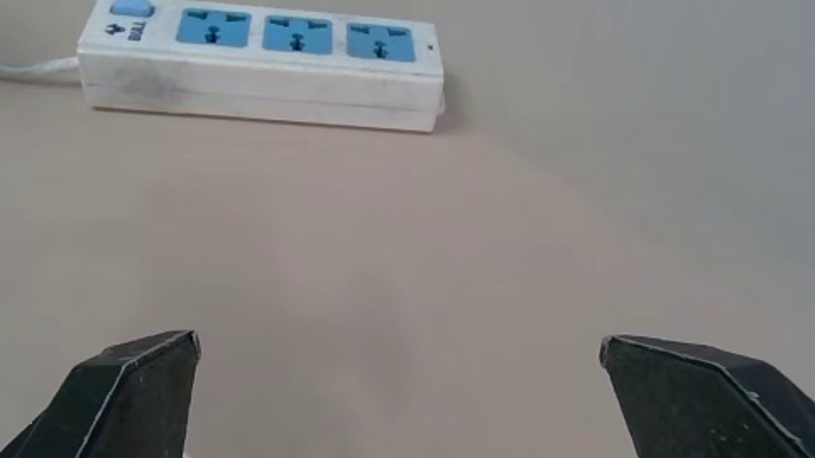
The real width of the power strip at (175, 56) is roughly 6 centimeters.
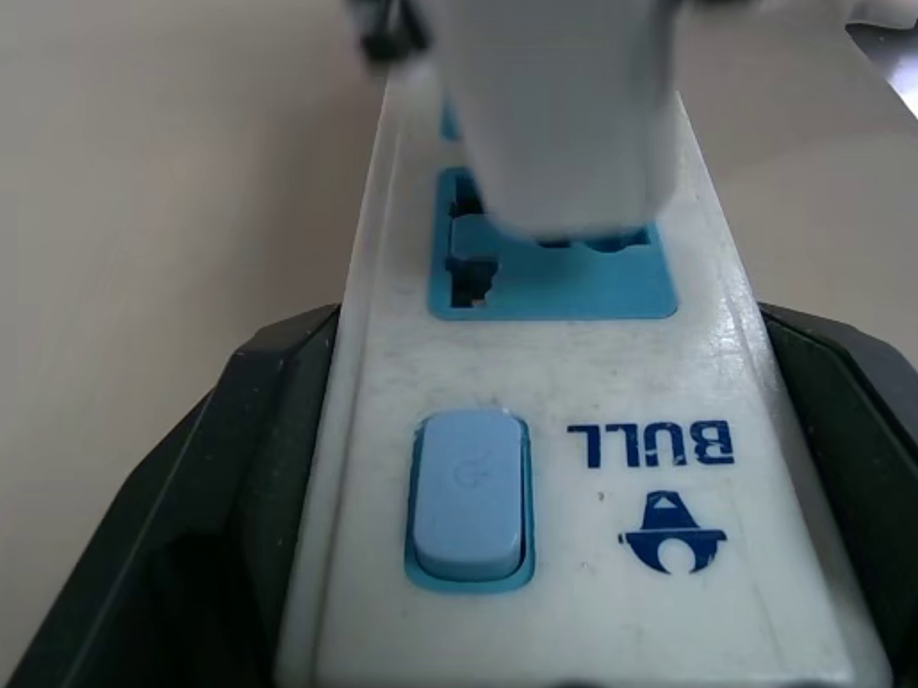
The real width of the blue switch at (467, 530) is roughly 1 centimeter.
